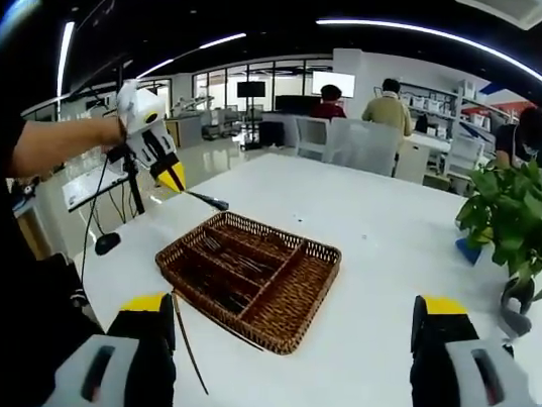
Report the depth value at the surface at (309,359).
(A) 60 cm
(B) 28 cm
(C) 13 cm
(B) 28 cm
Report the depth value at the surface at (381,53).
(A) 876 cm
(B) 551 cm
(C) 218 cm
(D) 347 cm
(D) 347 cm
Report the depth value at the surface at (166,60).
(A) 1365 cm
(B) 442 cm
(C) 2398 cm
(D) 777 cm
(B) 442 cm
Report the depth value at the surface at (380,144).
(A) 185 cm
(B) 38 cm
(C) 109 cm
(D) 65 cm
(C) 109 cm
